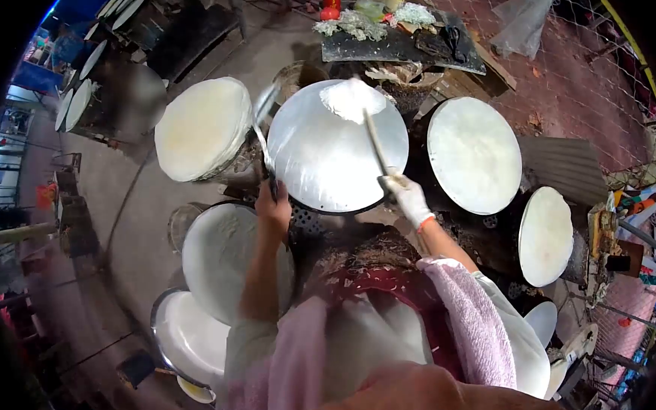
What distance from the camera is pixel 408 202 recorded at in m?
0.49

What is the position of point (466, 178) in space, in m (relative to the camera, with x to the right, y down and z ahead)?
(0.413, -0.086, 0.603)

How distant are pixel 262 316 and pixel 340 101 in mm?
561

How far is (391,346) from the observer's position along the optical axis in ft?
0.68

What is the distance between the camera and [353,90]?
599 mm

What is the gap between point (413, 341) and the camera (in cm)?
20.8

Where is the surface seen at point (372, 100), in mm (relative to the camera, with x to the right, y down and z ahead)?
(122, -298, 605)

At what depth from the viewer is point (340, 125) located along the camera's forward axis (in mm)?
620

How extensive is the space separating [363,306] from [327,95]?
21.68 inches

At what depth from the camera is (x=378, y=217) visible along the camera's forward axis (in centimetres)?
145.0

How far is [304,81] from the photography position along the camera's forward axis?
3.694 feet

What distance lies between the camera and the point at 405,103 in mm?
860

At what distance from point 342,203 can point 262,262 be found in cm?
27.8

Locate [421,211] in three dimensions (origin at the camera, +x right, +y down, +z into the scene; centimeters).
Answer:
(20.6, 1.1, 48.3)

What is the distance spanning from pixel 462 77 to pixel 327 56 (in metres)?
1.23

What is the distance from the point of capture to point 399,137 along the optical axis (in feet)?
2.00
